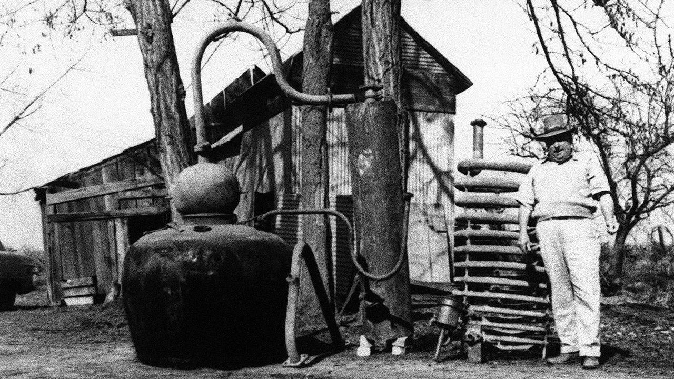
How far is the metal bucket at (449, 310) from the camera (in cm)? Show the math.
Edge pixels: (451, 295), (442, 327)
Physical size ≈ 28.7 cm
Size in pixels = √((451 − 442)² + (327 − 295)²) = 33 px
Focal length ≈ 730 px
Distance from the camera = focal length × physical size / size in pixels = 730 × 28.7 / 33 = 634.9 cm
